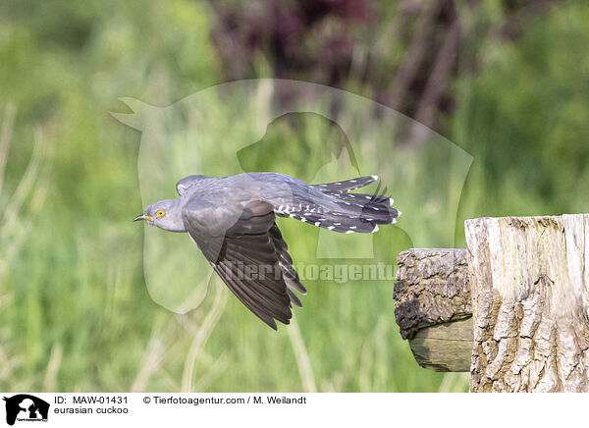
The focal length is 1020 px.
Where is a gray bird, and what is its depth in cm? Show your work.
Position in the image: (255, 228)
Edge pixels: (133, 220), (395, 220)
Size in the image = 395 − 133 = 262 px
Physical size ≈ 32.3 cm
Distance = focal length × physical size ÷ size in the image = 1020 × 32.3 ÷ 262 = 125.7 cm
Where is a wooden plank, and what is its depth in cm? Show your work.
Position in the image: (435, 307)
Edge pixels: (425, 248), (446, 370)
Size in the image = √((446 − 425)² + (370 − 248)²) = 124 px
Physical size ≈ 15.7 cm
Distance = focal length × physical size ÷ size in the image = 1020 × 15.7 ÷ 124 = 129.1 cm
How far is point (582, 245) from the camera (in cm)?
122.5
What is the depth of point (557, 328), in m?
1.242
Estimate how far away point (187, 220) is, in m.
1.247
